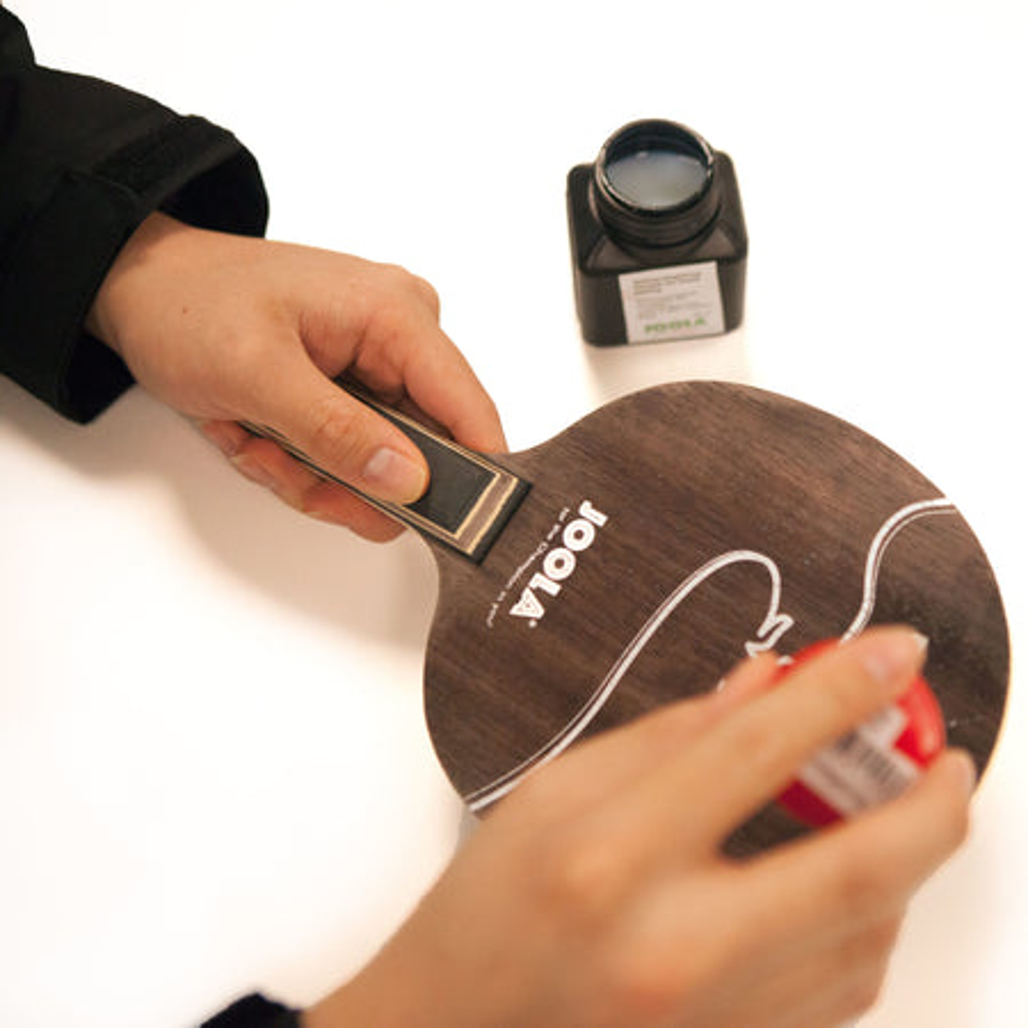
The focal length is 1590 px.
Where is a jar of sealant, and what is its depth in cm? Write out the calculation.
Location: (656, 238)
Opposite edges: (654, 119), (656, 341)
Size in pixels = sqrt((656 - 654)^2 + (341 - 119)^2) = 222 px
Physical size ≈ 6.3 cm
Depth = focal length * physical size / size in pixels = 1590 * 6.3 / 222 = 45.1 cm
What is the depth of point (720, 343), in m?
0.50
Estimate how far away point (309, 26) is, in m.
0.55
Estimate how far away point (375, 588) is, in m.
0.48
